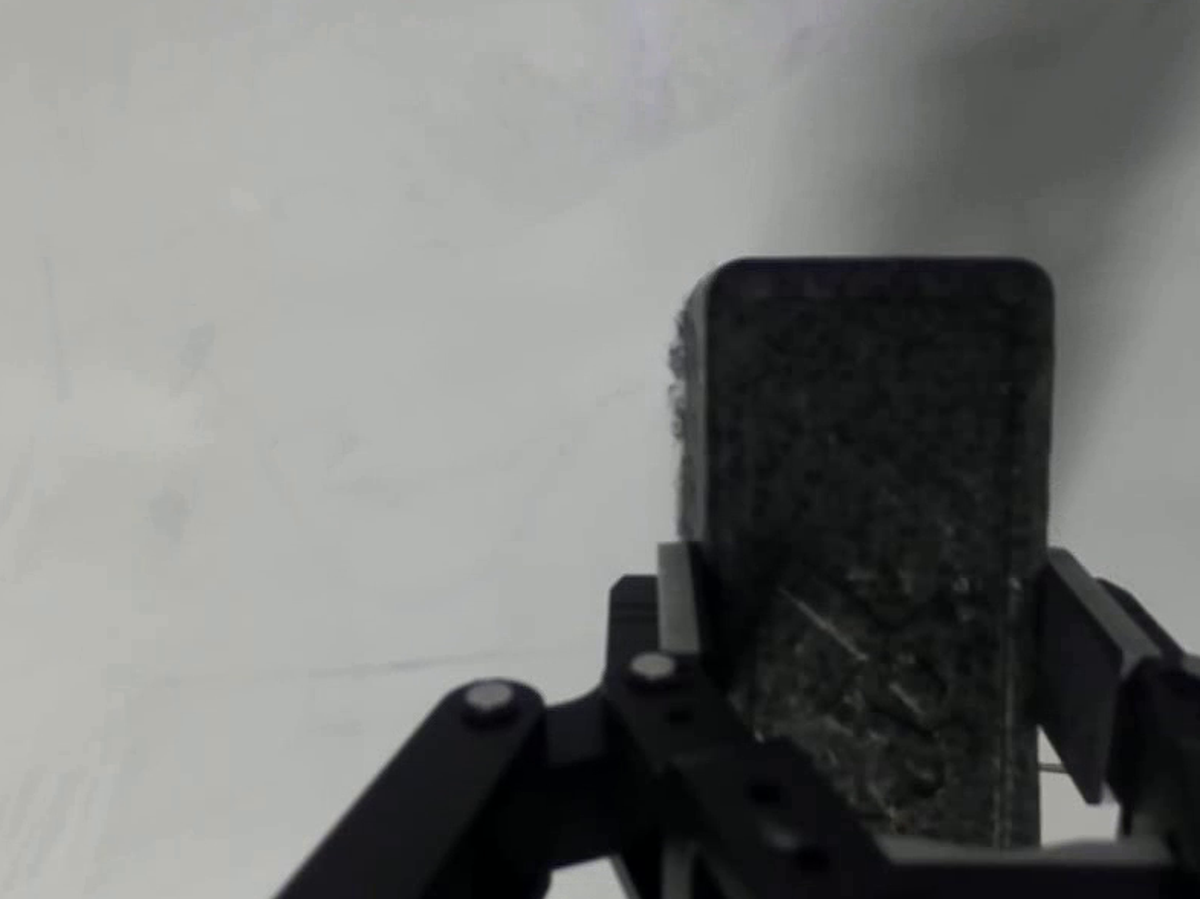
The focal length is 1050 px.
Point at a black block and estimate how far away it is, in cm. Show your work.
Pixel: (876, 402)
Opposite edges: (691, 553), (1043, 553)
Span in the image = 1043 - 691 = 352 px
Real span ≈ 5.2 cm
Distance from the camera = focal length × real span / span in the image = 1050 × 5.2 / 352 = 15.5 cm
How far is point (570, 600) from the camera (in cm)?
26.1
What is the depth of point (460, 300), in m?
0.270
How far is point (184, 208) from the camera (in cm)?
27.6
